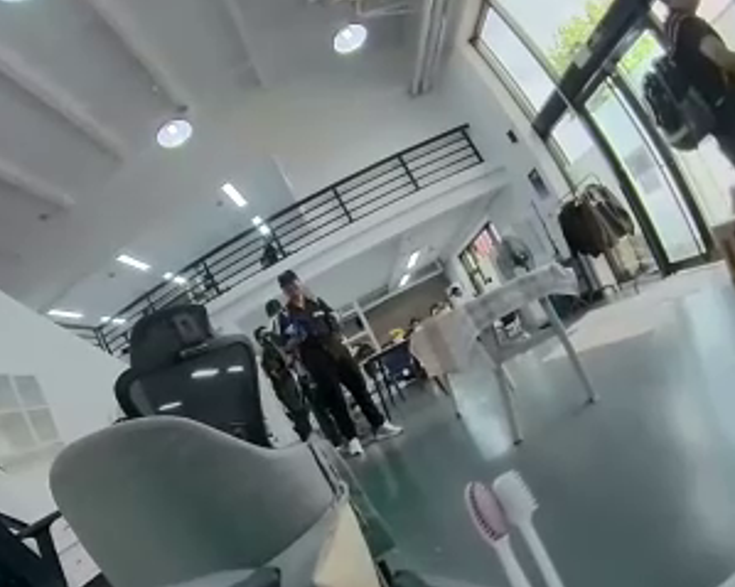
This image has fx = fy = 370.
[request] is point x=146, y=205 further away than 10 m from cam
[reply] No.
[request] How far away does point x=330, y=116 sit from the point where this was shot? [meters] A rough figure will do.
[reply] 6.7 m.
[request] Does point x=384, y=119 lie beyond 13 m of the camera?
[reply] No.
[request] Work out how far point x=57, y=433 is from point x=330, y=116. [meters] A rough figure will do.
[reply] 6.4 m.
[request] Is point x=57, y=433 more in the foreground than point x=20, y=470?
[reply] No.
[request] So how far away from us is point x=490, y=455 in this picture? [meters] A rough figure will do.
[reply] 1.7 m.
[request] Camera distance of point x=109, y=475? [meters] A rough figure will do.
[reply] 0.4 m.
